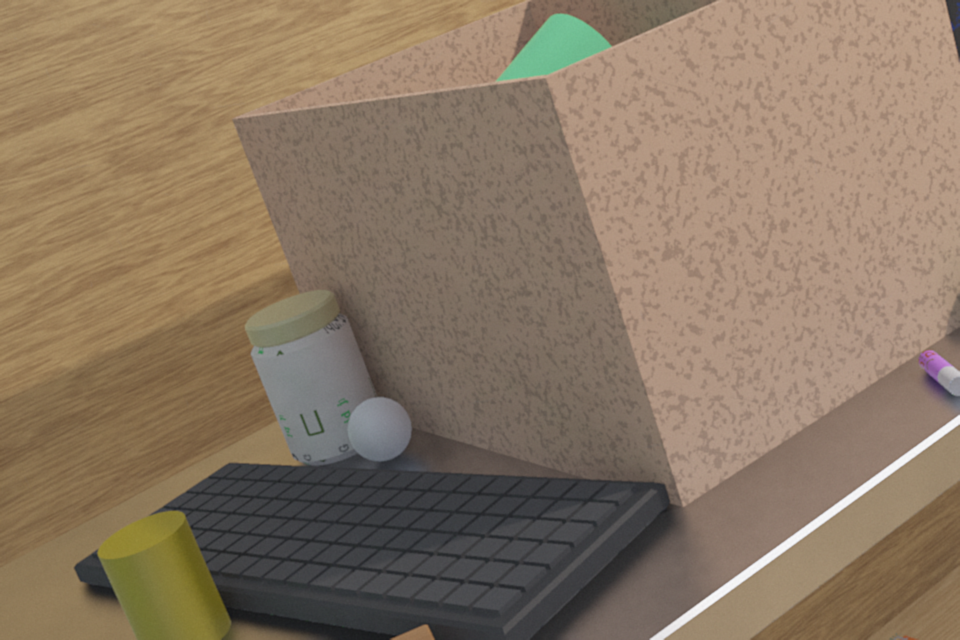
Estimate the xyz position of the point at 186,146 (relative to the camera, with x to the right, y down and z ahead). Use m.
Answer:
(-0.255, -0.150, 1.207)

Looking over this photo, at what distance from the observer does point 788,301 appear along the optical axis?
707 mm

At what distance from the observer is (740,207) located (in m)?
0.686

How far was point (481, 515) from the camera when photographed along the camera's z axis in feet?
2.338

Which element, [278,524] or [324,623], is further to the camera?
[278,524]

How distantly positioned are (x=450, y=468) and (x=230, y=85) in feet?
1.754

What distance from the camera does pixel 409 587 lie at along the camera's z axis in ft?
2.159

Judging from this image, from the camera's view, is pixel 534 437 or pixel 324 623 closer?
pixel 324 623

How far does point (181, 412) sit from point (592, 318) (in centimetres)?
63.6

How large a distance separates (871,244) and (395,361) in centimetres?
31.2

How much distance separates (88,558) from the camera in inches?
33.30

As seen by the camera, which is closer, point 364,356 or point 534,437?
point 534,437

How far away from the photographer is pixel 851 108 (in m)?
0.720

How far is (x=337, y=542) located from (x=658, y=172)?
25.9 centimetres

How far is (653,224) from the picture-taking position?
25.93 inches

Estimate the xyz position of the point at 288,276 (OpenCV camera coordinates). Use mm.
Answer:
(-174, -40, 1267)

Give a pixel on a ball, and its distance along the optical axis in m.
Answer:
(379,429), 0.853 m

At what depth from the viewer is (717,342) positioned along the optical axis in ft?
2.246

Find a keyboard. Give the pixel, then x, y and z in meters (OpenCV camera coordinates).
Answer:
(406, 544), at (-0.037, 0.114, 0.705)
